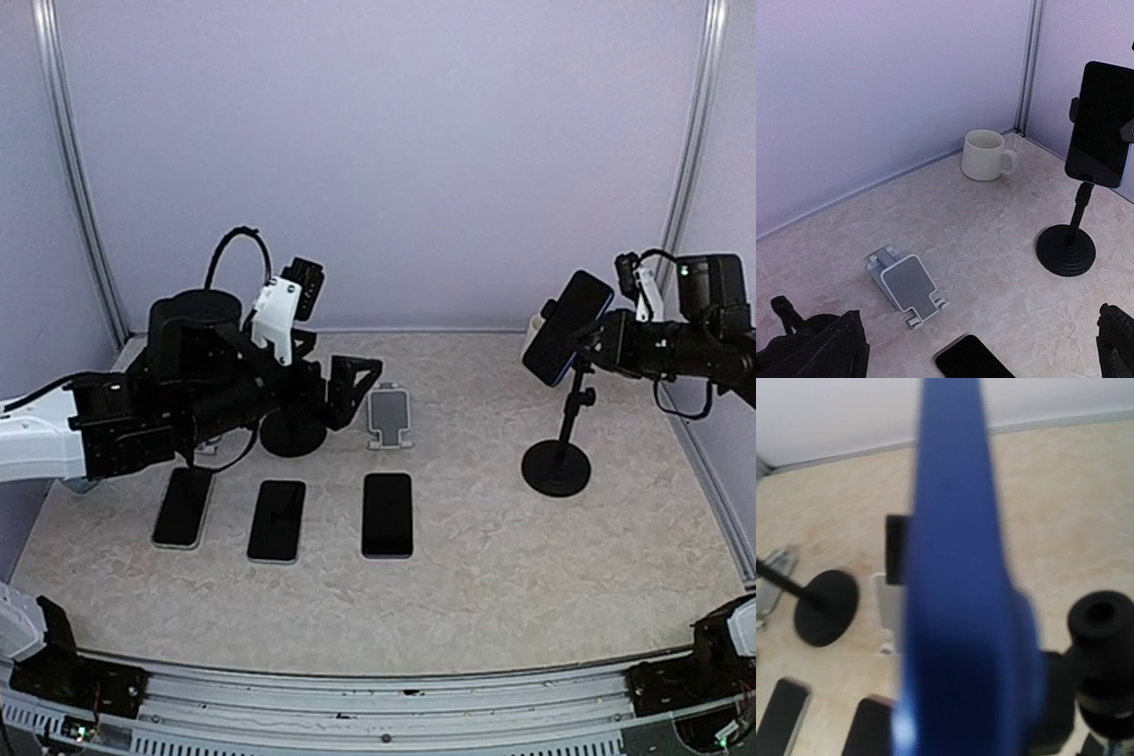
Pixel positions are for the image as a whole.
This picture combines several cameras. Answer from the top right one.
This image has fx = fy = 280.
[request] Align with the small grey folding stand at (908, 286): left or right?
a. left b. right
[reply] a
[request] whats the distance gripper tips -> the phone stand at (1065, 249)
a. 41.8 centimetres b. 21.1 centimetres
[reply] a
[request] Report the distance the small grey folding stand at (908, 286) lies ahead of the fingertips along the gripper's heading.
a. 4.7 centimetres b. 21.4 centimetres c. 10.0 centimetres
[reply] b
